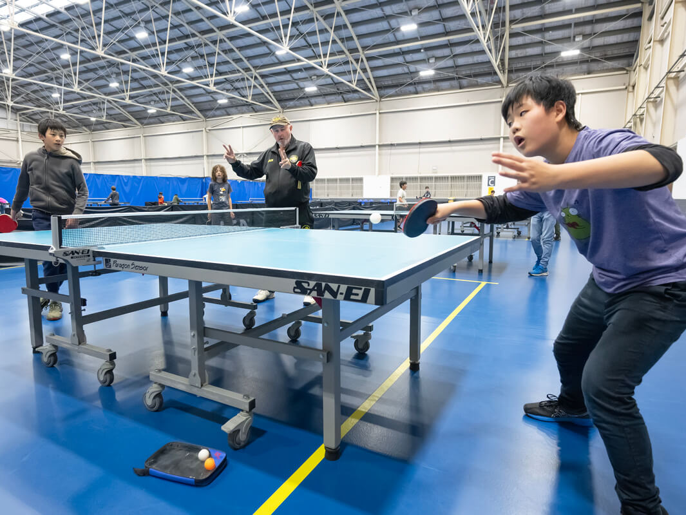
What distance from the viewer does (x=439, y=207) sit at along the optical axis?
186cm

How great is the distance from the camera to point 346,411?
2373 millimetres

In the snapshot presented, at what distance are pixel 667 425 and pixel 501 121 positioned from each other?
58.3ft

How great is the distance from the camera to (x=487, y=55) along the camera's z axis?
15604 millimetres

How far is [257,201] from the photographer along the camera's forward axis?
19.0 meters

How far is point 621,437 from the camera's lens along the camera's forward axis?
4.78 ft

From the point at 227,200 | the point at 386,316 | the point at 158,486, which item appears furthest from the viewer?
the point at 227,200

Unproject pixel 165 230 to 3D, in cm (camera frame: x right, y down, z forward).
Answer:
(-136, -21, 313)

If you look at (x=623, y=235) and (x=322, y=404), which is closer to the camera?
(x=623, y=235)

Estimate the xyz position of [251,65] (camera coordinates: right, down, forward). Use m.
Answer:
(-4.34, -9.07, 19.33)

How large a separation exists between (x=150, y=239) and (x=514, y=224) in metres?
13.9

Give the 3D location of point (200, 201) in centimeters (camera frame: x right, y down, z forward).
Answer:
(-670, -262, 1907)

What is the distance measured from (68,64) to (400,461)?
2573cm

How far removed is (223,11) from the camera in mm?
14831

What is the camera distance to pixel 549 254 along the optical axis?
6.47 meters

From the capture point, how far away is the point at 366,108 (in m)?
21.2

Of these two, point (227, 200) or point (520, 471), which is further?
point (227, 200)

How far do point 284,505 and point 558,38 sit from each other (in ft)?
59.7

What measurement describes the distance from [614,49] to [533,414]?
1851cm

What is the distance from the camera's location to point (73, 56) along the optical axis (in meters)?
19.5

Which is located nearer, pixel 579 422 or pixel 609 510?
pixel 609 510

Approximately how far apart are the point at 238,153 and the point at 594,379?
24399 millimetres

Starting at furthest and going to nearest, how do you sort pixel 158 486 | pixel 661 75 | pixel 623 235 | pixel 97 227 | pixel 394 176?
pixel 394 176, pixel 661 75, pixel 97 227, pixel 158 486, pixel 623 235
